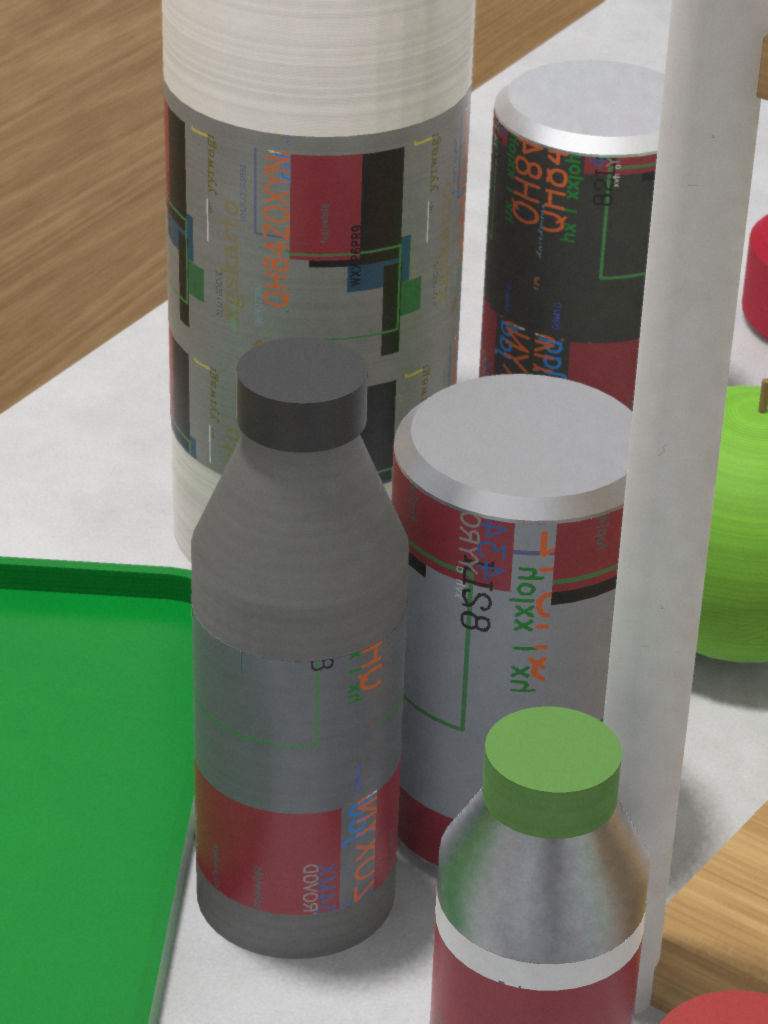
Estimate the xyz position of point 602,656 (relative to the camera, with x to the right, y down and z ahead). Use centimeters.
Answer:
(5.4, 3.6, 63.8)

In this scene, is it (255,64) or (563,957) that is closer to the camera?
(563,957)

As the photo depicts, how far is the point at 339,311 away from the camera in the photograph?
726 mm

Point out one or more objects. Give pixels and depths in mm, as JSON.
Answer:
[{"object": "bottle", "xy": [541, 882], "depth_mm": 558}]

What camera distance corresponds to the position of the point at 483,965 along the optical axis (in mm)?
570

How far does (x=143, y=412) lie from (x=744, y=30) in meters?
0.410

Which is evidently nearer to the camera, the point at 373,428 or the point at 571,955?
the point at 571,955

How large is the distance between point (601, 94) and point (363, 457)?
251 mm

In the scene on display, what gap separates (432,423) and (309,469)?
0.060 meters

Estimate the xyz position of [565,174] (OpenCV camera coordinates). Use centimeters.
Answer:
(5.5, -10.3, 78.3)

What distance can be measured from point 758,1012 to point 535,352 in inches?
17.42

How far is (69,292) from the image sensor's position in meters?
1.332

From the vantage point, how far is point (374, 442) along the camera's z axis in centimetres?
75.4

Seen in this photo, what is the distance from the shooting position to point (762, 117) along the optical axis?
1085 mm

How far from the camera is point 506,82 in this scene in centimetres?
110.8

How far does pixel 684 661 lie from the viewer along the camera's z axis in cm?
58.0

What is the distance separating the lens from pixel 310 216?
709 millimetres

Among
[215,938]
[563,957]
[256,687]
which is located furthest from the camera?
[215,938]
